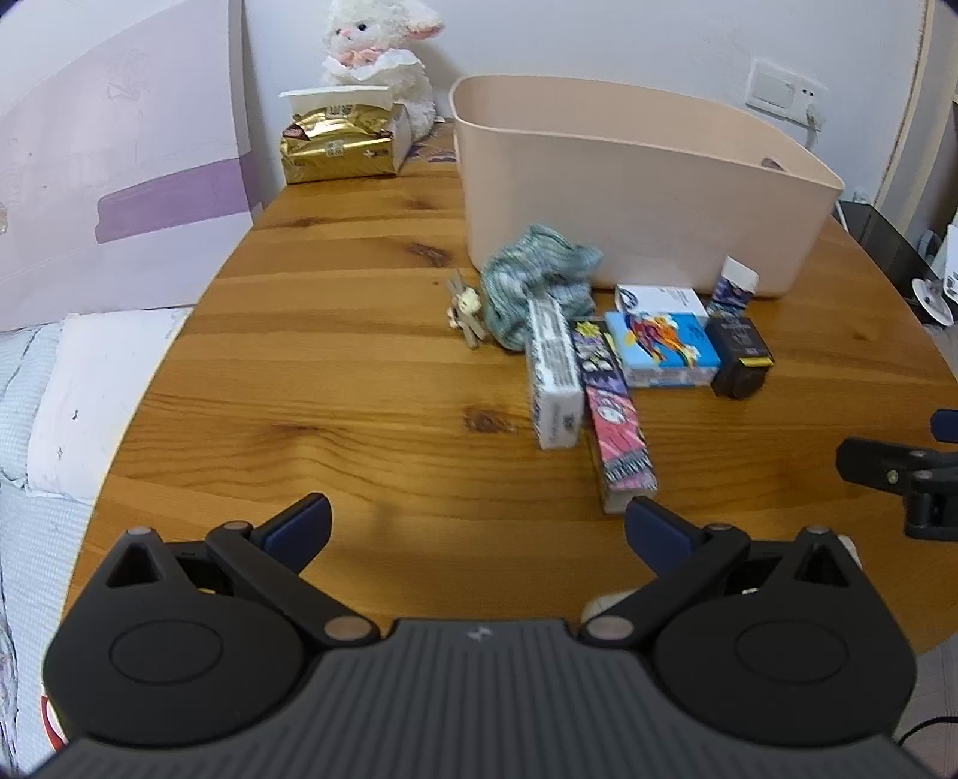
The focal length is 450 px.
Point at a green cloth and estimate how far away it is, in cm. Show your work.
Position in the image: (532, 275)
Endpoints: (483, 310), (599, 251)
Size in pixels = √((599 − 483)² + (310 − 251)²) = 130 px
Physical size ≈ 7.3 cm
Distance from the camera = focal length × physical size / size in pixels = 450 × 7.3 / 130 = 25.3 cm
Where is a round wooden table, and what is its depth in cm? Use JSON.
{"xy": [335, 371], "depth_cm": 26.0}
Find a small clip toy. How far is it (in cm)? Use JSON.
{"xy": [466, 311], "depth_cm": 26.9}
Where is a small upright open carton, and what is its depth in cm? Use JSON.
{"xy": [734, 290], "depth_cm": 24.8}
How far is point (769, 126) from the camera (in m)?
0.30
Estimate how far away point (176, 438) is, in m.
0.23
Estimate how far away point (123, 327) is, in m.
0.67
